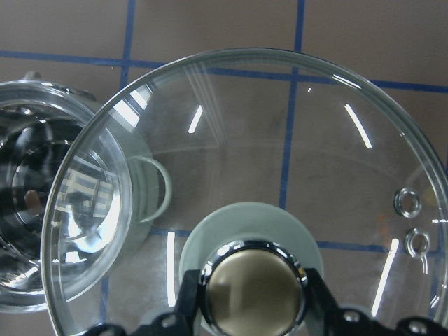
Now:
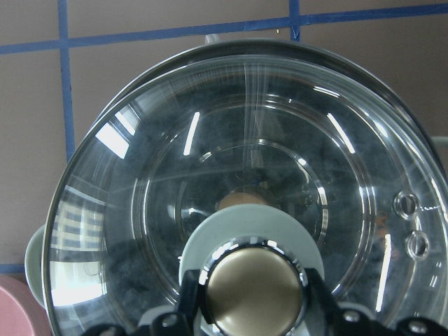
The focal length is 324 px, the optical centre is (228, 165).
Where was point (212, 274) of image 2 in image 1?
moved
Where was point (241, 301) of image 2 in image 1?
moved
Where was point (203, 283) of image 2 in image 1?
moved
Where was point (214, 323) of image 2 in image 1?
moved
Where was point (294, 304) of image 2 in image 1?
moved
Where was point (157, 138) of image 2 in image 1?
out of view
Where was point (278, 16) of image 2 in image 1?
[114, 57]
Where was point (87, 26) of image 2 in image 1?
out of view
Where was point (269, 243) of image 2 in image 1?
moved
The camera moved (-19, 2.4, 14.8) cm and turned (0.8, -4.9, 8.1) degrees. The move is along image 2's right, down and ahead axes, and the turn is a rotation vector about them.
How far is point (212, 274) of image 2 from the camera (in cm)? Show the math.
Match in image 1: it moved, so can't triangulate
Depth by eye ≈ 13.5 cm
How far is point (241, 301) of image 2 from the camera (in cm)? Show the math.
Match in image 1: it moved, so can't triangulate
Depth by eye ≈ 13.2 cm
